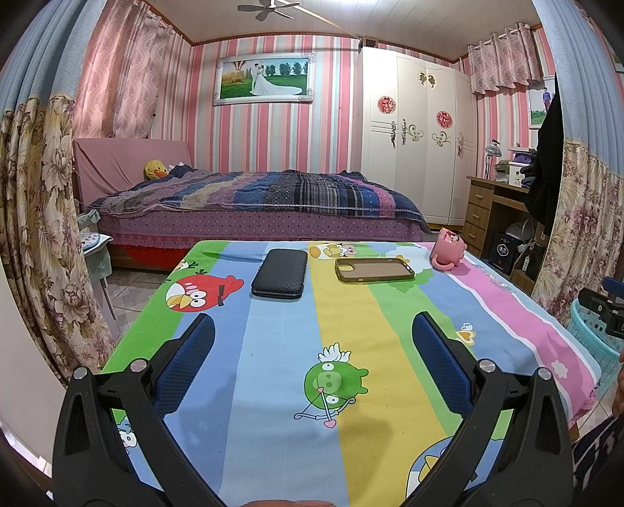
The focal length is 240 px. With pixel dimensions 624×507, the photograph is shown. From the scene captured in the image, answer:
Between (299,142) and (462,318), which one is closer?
(462,318)

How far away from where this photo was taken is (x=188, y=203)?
120.0 cm

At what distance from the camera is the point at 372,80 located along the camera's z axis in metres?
2.16

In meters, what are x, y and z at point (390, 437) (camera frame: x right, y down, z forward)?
(0.068, 0.165, 0.152)

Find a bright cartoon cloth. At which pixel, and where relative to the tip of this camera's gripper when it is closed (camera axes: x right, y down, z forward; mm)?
(273, 390), offset (-37, 105, 74)

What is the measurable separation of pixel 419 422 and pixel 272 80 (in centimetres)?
349.4

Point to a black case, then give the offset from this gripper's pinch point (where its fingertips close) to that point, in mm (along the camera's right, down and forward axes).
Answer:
[280,273], offset (-53, 8, 275)

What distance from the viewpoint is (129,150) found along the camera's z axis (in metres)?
1.63

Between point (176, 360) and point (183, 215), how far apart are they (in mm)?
1295

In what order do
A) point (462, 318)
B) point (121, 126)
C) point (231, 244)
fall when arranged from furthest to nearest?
point (121, 126) > point (231, 244) > point (462, 318)

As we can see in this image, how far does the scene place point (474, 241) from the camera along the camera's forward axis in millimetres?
2005

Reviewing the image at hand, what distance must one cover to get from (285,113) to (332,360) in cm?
320.3

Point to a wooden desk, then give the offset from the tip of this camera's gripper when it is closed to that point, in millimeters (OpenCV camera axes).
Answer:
(491,211), offset (1651, -372, 1610)

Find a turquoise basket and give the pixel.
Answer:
(595, 332)

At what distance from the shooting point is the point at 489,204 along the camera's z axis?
175.4 centimetres

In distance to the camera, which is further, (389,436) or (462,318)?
(462,318)

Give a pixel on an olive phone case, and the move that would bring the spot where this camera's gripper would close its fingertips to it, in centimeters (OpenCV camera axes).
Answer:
(374, 270), offset (12.2, 0.8, 32.2)

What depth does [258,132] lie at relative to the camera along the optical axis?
9.453ft

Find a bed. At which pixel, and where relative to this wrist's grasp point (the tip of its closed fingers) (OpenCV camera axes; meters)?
(254, 203), offset (-0.293, -0.261, 1.057)

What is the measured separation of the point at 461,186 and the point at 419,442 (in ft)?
10.37

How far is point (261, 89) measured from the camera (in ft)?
8.74

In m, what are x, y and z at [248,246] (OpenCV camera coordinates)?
(-0.146, -0.003, 0.543)

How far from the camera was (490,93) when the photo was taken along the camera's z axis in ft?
6.21
